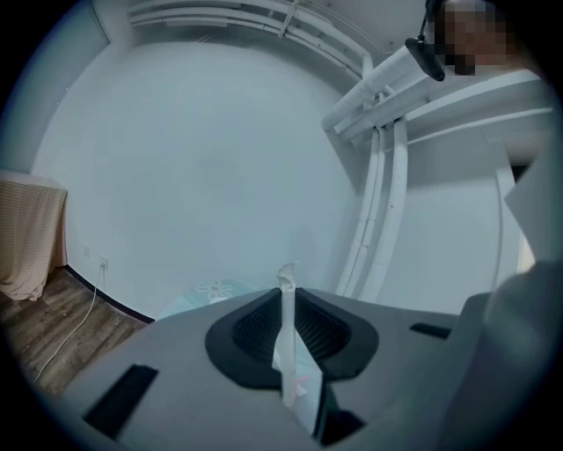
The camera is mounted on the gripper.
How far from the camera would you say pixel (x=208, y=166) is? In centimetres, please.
71.9 cm.
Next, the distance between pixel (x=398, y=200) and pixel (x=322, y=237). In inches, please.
23.1 in.
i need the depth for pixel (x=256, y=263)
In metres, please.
0.852 m.
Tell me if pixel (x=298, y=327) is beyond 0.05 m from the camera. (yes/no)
Yes.
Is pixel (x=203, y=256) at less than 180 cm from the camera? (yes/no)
Yes.
